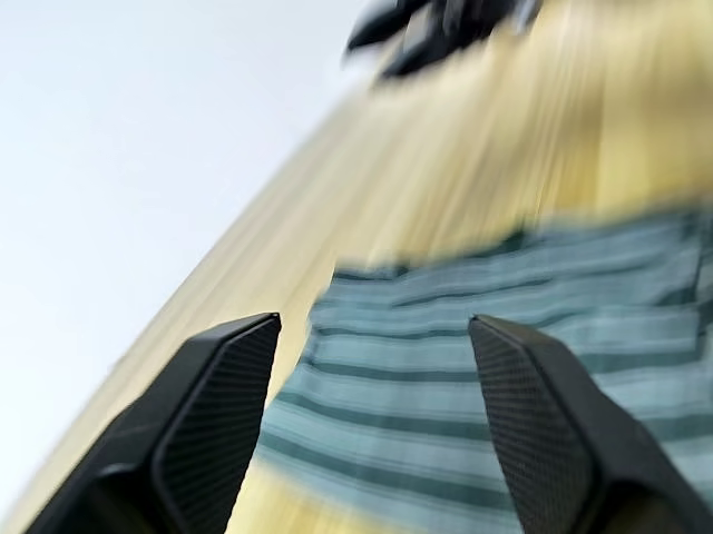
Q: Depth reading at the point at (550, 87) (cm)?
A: ~42.0 cm
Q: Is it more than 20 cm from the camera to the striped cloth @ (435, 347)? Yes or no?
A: yes
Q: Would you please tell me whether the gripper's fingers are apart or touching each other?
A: The gripper's fingers are apart.
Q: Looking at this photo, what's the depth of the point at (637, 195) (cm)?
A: ~25.2 cm
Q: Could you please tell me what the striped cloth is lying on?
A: A light wood-look surface
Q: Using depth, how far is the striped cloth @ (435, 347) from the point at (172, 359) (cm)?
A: ~22.2 cm
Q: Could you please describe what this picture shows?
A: A gripper's two black ridged fingers are in front of a striped grey-green cloth on a light wood-look surface, with a whitish area to the left and a blurry dark object at the top.
